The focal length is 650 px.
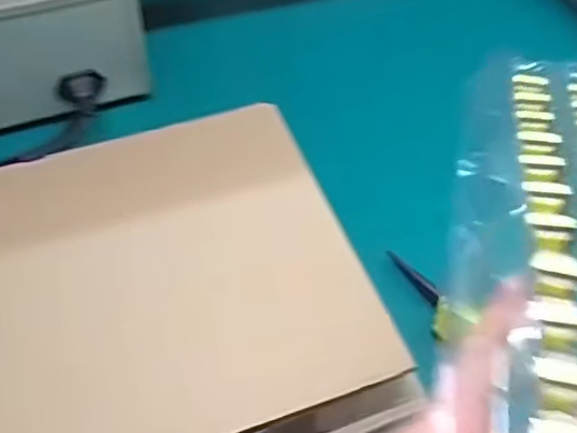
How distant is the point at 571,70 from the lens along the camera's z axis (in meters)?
0.372

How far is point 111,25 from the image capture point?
1.885 feet

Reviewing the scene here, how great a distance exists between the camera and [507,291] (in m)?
0.248

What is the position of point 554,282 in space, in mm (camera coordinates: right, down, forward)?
(101, 25, 251)

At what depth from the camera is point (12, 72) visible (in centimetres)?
57.3

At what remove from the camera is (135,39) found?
0.594 m

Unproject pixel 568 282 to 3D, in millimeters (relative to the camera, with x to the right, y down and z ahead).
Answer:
(106, 25, 250)

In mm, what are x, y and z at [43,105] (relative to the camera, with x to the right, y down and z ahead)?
(-226, -103, 601)

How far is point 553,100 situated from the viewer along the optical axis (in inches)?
13.67

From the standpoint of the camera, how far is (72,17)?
0.560m

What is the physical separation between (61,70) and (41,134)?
0.105 metres

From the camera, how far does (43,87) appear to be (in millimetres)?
589

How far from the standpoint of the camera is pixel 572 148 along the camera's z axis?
30.6cm

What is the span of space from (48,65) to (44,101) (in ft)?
0.120

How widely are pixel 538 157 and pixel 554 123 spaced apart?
0.124 ft

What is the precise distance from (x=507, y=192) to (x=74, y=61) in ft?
1.455
